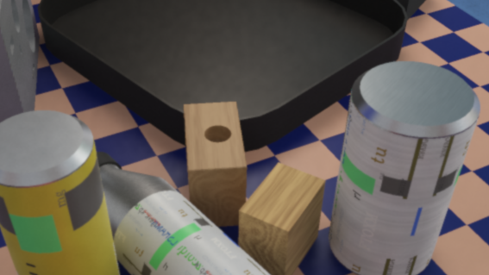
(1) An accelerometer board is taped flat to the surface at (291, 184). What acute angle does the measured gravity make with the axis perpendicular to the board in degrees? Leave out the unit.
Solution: 0
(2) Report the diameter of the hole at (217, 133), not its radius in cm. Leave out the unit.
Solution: 1.8
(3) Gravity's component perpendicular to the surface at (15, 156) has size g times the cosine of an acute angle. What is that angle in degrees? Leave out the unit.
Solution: 0
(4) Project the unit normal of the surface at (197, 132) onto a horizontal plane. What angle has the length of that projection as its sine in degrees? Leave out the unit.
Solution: 0
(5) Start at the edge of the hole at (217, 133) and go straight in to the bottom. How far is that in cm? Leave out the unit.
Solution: 1.2
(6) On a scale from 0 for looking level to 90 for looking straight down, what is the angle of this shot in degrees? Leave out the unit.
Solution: 39
